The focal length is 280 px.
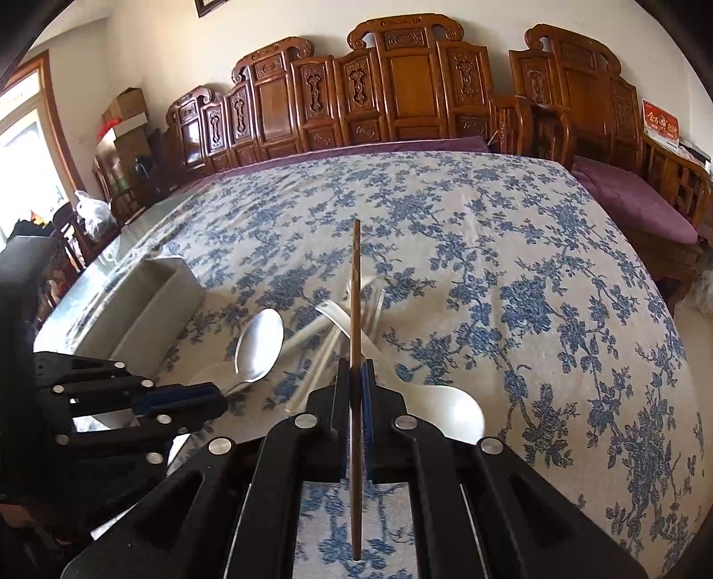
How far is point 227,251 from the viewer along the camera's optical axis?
362mm

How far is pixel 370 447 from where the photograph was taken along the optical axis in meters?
0.073

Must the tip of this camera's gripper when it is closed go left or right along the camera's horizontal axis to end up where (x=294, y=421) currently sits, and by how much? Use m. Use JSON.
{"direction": "left", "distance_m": 0.020}

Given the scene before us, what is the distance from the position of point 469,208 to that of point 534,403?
0.262m

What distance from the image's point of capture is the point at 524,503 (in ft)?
0.150

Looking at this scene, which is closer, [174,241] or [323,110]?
[174,241]

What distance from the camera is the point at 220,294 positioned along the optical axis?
29.1 cm

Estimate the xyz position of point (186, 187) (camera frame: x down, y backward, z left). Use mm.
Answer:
(-728, -1413, 1079)

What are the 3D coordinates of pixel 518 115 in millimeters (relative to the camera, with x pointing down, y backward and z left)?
(-450, -463, -395)

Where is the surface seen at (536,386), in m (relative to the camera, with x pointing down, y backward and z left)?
(0.059, -0.151, -0.124)

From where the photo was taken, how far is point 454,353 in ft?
0.610

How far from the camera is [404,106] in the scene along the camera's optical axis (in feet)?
3.153

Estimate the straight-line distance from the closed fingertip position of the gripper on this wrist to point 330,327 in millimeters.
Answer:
99

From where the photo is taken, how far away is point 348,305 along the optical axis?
238 millimetres

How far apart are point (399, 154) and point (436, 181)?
18.8 cm

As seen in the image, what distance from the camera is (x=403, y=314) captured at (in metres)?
0.221

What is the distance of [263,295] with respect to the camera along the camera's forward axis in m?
0.273

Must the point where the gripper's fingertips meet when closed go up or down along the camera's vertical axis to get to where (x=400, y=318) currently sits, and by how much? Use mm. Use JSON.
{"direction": "up", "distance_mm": 22}

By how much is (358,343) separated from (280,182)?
0.521m

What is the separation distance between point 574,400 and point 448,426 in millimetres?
97

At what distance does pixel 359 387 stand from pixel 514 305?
16.2 cm

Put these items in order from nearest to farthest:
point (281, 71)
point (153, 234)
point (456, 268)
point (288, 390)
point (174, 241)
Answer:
point (288, 390) → point (456, 268) → point (174, 241) → point (153, 234) → point (281, 71)

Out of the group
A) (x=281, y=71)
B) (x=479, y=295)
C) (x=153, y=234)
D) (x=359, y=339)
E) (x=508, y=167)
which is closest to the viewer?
(x=359, y=339)

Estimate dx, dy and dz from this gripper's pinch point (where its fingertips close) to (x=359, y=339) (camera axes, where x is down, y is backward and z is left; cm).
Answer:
(-1.7, -0.4, -0.1)

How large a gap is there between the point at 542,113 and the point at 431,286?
0.735m

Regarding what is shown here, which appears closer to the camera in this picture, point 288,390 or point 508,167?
point 288,390

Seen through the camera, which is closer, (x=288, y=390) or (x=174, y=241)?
(x=288, y=390)
